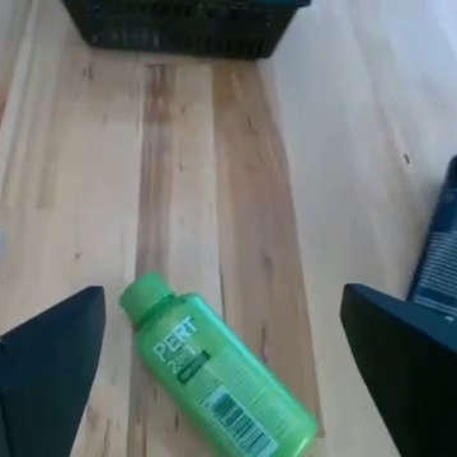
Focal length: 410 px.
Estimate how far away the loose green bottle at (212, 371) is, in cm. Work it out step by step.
Actual span ≈ 3.7 cm
Edges: (177, 405), (243, 343)
Span in the image = sqrt((243 - 177)^2 + (405 - 343)^2) = 91 px
Depth = focal length * actual span / span in the image = 410 * 3.7 / 91 = 16.7 cm
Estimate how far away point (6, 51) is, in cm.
27.9
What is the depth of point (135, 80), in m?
0.271
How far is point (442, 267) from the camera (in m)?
0.204
